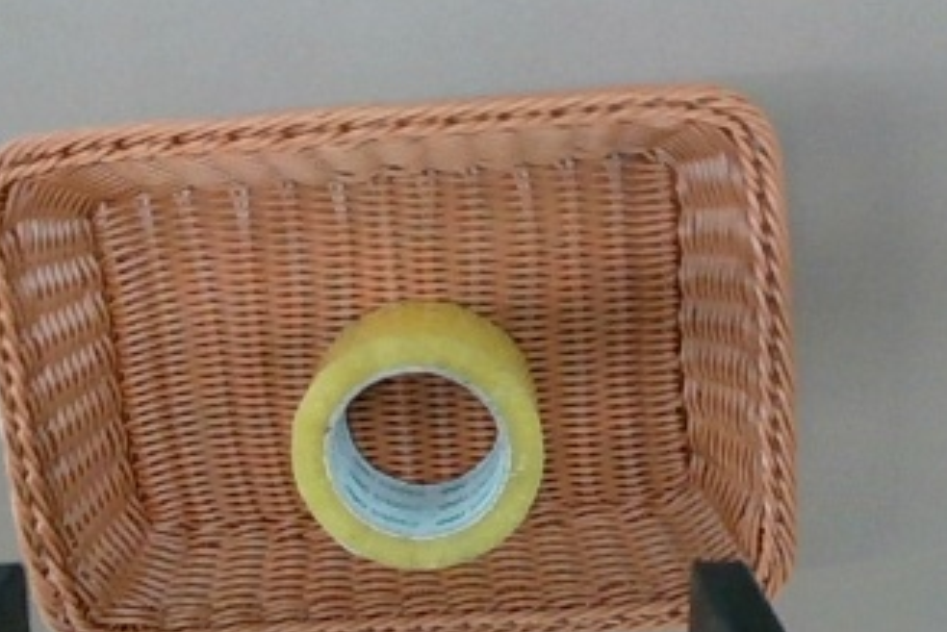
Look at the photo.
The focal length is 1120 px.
Operator: If the length of the tape is found by multiplying the length of the brown basket located at (171, 269) by some factor, would a factor bigger than 1 be wrong?
Robot: yes
Operator: If you moved each item into the custom-cut foam slot meant for the other, which would refuse to go in, the brown basket located at (171, 269) or the tape?
Robot: the brown basket
Operator: Hit the brown basket located at (171, 269) sideways toward the nearest side edge of the frame. Which way is that, left or right?
Robot: left
Operator: Would the NumPy slice img[:, :img.shape[1] // 2] include the part of the brown basket located at (171, 269)?
Robot: yes
